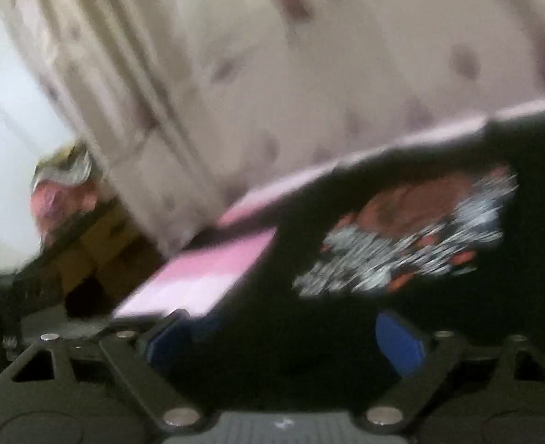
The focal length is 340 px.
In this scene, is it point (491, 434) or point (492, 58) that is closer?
point (491, 434)

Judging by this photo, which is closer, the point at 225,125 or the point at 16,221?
the point at 225,125

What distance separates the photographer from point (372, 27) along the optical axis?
56.6 cm

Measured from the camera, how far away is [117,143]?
3.903 ft

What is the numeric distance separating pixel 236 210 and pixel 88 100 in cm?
80.6

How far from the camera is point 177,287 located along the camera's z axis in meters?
0.603

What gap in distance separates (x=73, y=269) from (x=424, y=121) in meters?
1.118

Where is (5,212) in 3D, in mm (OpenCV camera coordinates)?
(-1259, -55, 1274)

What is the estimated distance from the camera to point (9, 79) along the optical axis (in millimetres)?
1292

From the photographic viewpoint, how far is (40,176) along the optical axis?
1151 millimetres

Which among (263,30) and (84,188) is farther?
(84,188)

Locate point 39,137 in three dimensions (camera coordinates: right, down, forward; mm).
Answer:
(-1148, -424, 1387)

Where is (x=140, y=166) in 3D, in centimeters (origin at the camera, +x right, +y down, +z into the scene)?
(-49.5, -20.7, 121.8)

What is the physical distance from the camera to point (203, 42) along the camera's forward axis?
0.786m

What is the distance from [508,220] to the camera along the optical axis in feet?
0.861

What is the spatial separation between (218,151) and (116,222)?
512mm

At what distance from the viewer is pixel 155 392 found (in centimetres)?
6.1

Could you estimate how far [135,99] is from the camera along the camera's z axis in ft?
3.085

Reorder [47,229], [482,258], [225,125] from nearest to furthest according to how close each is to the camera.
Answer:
1. [482,258]
2. [225,125]
3. [47,229]

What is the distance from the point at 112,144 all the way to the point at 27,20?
2.728 ft

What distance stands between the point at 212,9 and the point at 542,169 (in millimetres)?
762

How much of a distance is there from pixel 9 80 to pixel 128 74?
41.93 inches

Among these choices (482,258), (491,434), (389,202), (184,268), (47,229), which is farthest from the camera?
(47,229)
